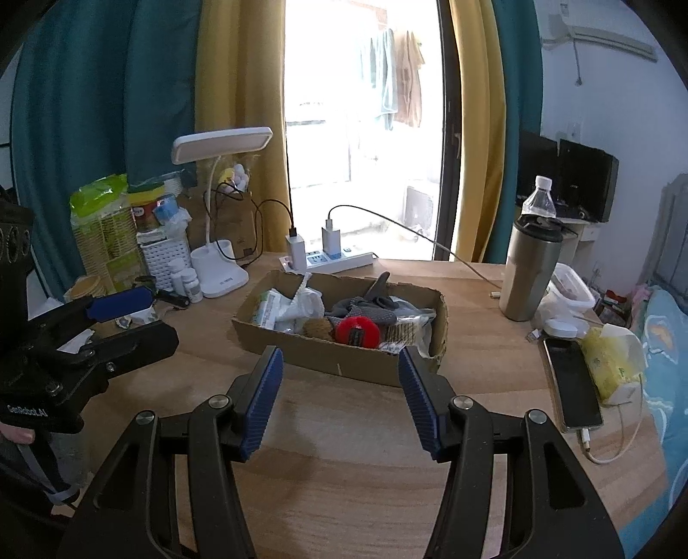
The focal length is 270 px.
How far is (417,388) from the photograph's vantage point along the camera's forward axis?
0.088m

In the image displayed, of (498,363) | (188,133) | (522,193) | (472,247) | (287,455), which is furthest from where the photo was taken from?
(522,193)

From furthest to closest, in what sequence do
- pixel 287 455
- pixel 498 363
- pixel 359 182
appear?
pixel 359 182 → pixel 498 363 → pixel 287 455

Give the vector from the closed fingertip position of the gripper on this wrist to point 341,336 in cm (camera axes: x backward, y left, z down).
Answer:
(-17.7, -0.1, 2.7)

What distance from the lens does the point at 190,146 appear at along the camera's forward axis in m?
0.267

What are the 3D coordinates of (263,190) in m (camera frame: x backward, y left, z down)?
(-0.632, 0.196, -0.233)

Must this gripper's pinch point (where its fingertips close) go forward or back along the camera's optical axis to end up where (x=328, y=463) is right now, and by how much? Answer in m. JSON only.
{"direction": "forward", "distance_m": 0.089}

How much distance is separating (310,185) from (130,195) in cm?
172.5

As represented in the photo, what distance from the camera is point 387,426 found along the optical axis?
252 mm

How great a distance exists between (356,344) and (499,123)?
1.029 meters

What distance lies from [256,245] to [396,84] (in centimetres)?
139.6

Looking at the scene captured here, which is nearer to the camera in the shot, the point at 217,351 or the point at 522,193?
the point at 217,351

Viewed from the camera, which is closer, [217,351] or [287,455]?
[287,455]

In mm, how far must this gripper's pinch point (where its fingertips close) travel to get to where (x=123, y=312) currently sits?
176

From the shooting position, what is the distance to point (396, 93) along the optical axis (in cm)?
129.3

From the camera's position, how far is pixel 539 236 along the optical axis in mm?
292

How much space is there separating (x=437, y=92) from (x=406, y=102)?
0.700ft

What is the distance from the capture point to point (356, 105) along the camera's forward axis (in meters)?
1.519

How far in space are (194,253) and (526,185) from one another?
1.689m

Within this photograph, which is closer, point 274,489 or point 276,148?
point 274,489

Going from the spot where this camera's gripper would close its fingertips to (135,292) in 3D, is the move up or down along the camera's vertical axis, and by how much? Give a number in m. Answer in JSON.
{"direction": "up", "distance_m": 0.028}

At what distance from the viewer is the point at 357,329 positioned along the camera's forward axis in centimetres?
29.7

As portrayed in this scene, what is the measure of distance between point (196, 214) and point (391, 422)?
527 mm

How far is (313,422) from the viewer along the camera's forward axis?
0.262m

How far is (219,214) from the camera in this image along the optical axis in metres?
0.516

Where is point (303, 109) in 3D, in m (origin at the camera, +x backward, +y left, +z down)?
(-1.598, 0.260, -1.225)

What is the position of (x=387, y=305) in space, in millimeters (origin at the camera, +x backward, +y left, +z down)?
(-350, -63, 32)
